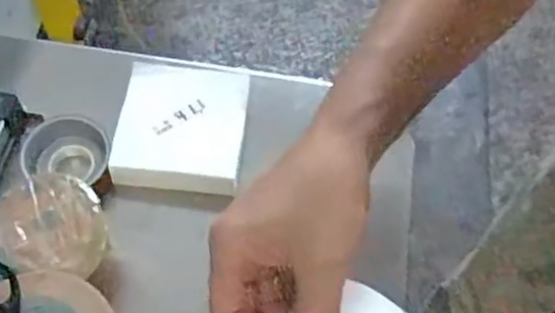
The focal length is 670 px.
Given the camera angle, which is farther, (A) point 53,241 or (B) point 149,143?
(B) point 149,143

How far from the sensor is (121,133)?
0.60 metres

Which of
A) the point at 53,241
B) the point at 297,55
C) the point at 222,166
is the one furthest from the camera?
the point at 297,55

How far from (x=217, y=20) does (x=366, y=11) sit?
399 mm

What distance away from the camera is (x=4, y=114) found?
24.09 inches

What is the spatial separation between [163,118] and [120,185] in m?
0.08

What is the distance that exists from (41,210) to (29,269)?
5.0 centimetres

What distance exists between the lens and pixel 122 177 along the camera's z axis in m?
0.62

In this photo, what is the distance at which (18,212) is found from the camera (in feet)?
1.67

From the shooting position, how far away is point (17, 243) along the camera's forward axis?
49.1cm

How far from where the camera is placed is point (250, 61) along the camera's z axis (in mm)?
1694

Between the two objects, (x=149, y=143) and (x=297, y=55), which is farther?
(x=297, y=55)

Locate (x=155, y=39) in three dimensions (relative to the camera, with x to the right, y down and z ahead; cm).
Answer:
(-30.3, -29.1, 162.6)

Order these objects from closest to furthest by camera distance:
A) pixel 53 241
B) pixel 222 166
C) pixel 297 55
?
pixel 53 241
pixel 222 166
pixel 297 55

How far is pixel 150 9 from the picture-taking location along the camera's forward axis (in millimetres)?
1659

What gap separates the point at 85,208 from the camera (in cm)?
51.1

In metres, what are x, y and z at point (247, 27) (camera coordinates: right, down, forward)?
(-0.079, -0.340, 1.751)

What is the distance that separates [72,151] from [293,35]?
1185 millimetres

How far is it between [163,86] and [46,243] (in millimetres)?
208

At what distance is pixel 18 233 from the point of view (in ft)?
1.63

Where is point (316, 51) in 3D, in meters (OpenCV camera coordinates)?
(0.095, -0.268, 1.728)

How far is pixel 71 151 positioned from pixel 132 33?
1.03m

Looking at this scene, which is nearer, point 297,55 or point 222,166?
point 222,166
